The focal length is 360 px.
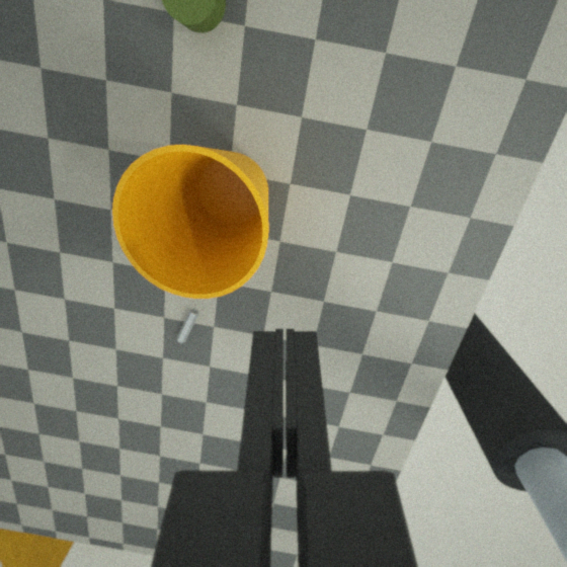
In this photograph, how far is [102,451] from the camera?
43.6cm

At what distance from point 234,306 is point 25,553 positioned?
197.9cm

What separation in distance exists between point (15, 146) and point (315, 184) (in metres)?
0.244

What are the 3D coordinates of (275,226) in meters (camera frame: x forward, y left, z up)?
(0.303, 0.006, 0.048)

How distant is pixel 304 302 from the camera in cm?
33.1

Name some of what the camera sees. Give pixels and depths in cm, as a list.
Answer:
- cup (192,219): 27.2 cm

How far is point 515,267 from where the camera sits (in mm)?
1187

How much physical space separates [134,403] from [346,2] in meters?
0.413

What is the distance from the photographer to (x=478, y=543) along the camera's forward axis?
1.795 metres

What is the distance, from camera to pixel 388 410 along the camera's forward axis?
37.7 cm

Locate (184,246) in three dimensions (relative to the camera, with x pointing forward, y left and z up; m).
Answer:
(0.245, 0.067, 0.025)

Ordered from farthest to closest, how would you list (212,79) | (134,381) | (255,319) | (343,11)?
1. (134,381)
2. (255,319)
3. (212,79)
4. (343,11)

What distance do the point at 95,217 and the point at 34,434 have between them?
11.85 inches

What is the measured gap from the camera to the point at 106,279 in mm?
336

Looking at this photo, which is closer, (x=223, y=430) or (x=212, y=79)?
(x=212, y=79)

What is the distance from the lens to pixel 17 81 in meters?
0.270

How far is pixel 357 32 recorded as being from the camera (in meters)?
0.242
